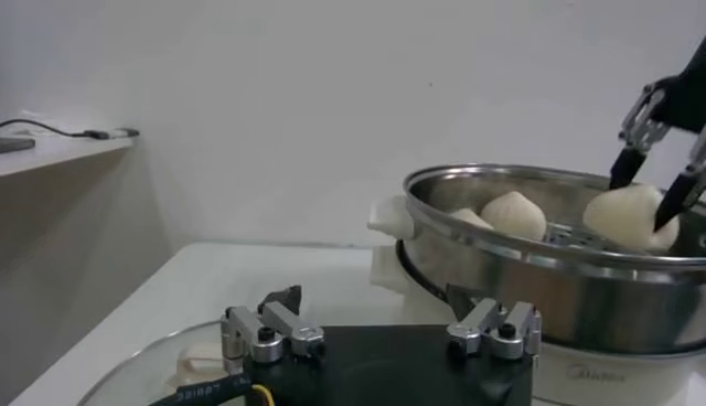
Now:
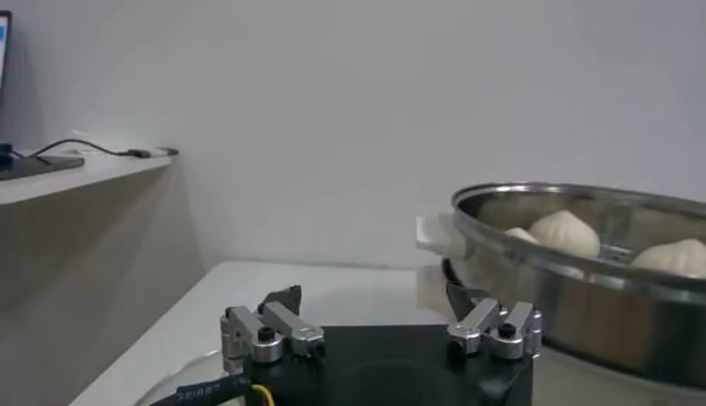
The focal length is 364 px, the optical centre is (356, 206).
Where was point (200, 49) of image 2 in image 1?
[157, 24]
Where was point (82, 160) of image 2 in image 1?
[32, 141]
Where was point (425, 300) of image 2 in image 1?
[378, 278]
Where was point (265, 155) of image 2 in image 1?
[229, 135]
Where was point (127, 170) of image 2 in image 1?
[83, 152]
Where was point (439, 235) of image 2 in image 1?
[390, 217]
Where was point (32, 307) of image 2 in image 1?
out of view
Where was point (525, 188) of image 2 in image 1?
[476, 169]
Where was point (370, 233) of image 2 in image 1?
[336, 213]
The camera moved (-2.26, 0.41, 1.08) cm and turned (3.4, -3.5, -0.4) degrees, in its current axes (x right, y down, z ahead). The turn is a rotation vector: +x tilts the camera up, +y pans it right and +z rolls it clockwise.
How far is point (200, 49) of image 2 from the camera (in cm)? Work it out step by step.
In image 1: (157, 24)
Lens distortion: small
With the camera's turn undone = (157, 24) rotated by (-3.4, 3.5, 0.4) degrees = (191, 54)
Disparity in x = 191 - 200 = -9 px, too small to triangulate
Depth by eye ≈ 65.5 cm
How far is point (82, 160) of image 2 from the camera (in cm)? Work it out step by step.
In image 1: (32, 141)
Lens distortion: small
With the camera's turn undone = (32, 141) rotated by (-3.4, 3.5, 0.4) degrees = (73, 164)
Disparity in x = 73 - 82 = -9 px, too small to triangulate
Depth by eye ≈ 53.9 cm
